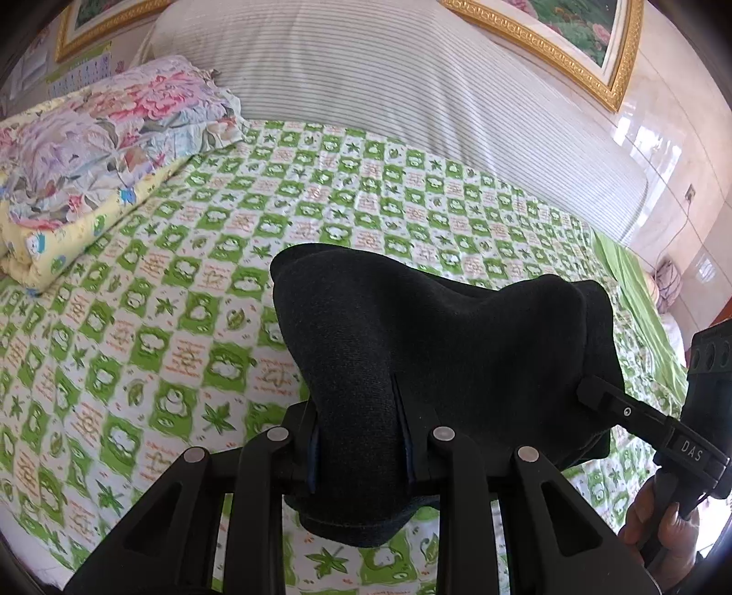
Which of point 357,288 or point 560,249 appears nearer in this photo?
point 357,288

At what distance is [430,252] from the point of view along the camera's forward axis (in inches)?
14.63

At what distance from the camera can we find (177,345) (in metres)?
0.21

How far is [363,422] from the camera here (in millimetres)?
87

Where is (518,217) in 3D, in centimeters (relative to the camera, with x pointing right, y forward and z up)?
(32.3, 48.9, 18.3)

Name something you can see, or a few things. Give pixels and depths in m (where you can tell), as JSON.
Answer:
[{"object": "black pants", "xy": [435, 348], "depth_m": 0.130}, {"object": "striped upright mattress", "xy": [366, 82], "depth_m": 0.402}, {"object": "green checked bed sheet", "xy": [182, 274], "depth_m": 0.254}, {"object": "folded floral quilt", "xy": [91, 150]}]

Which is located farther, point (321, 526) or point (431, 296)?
point (431, 296)

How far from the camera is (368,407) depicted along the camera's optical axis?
91mm

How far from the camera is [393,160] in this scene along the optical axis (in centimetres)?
46.7

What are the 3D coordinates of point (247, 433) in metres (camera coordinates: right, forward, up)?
(-0.082, 0.179, -0.091)

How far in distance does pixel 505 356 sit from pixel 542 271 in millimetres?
359

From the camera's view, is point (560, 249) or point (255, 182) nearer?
point (255, 182)

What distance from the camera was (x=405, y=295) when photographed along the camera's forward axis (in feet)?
0.44

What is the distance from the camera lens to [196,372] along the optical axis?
19.8cm

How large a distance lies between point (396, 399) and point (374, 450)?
2.2cm

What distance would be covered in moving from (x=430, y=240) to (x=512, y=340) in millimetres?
282

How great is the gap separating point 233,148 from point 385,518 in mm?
550

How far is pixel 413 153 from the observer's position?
47.5cm
